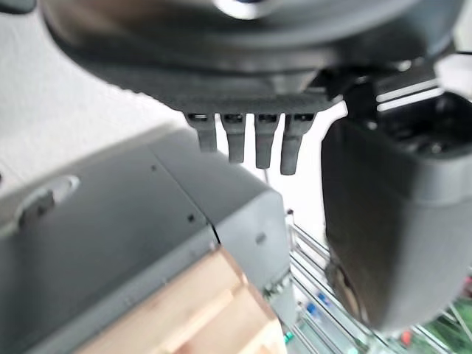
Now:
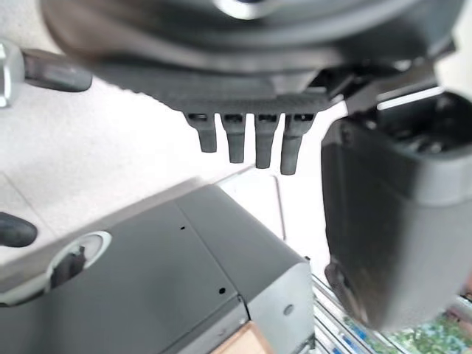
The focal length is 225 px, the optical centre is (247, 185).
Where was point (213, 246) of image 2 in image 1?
[185, 183]
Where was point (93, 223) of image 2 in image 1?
[60, 168]
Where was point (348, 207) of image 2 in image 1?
on the gripper
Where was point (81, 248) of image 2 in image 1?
[50, 191]
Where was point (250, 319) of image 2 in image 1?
[219, 243]
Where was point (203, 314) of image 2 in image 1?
[173, 239]
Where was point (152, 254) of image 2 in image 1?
[123, 193]
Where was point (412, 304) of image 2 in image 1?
on the gripper
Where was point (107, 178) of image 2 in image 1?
[68, 118]
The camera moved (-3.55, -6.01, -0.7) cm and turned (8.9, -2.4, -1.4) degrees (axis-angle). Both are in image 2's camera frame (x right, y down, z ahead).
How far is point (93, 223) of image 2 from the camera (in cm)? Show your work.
Match in image 1: (60, 168)
Lens distortion: small
Without the rotation = (60, 168) rotated by (-8.9, 2.4, 1.4) degrees = (76, 199)
Parallax in y = 199 - 223 = -24 px
Pixels from centre = 199 - 185 = 14 px
Depth = (focal length * move down - pixels from centre * move ahead) / parallax = (225 * (-6.01) - 14 * (-0.7)) / (-24) = (-1352.25 - (-9.8)) / (-24) = -1342.45 / (-24) = 55.9 cm
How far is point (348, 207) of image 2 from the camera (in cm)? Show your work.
Match in image 1: it moves with the camera, so can't triangulate
Depth by eye: about 6.4 cm
